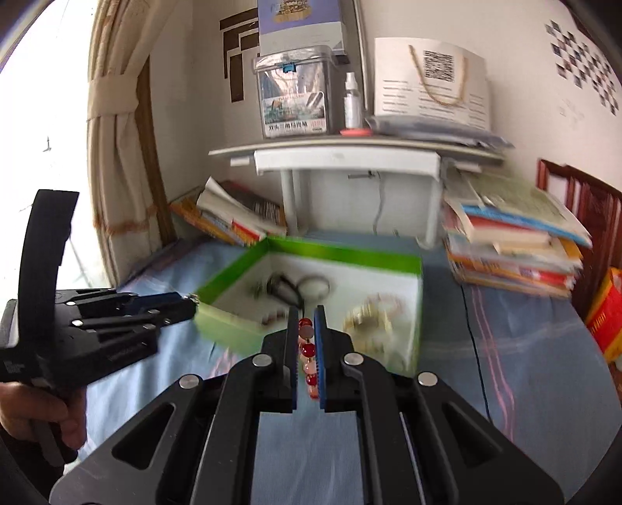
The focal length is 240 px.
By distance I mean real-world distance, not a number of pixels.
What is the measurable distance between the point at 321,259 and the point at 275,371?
33.3cm

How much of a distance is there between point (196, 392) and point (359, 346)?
0.813ft

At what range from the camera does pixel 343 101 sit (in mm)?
379

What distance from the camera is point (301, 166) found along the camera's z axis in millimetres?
301

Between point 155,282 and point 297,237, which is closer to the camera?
point 155,282

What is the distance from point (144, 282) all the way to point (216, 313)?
31.6 centimetres

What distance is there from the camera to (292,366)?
7.8 centimetres

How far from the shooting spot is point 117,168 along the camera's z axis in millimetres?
359

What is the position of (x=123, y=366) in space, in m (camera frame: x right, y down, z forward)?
(-0.100, 0.062, 0.090)

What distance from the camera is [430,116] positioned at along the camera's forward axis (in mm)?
345

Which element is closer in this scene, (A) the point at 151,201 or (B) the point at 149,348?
(B) the point at 149,348

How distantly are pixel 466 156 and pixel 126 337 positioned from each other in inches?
14.68

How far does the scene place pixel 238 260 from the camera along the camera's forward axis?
370mm

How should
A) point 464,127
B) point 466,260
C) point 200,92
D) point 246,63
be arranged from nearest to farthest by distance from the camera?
point 464,127, point 466,260, point 246,63, point 200,92

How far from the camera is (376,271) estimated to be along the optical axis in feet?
1.22

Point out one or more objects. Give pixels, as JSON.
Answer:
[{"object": "thin black cable", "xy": [475, 349]}]

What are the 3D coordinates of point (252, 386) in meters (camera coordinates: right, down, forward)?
(-0.017, 0.042, 0.065)

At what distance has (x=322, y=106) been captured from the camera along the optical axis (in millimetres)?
372
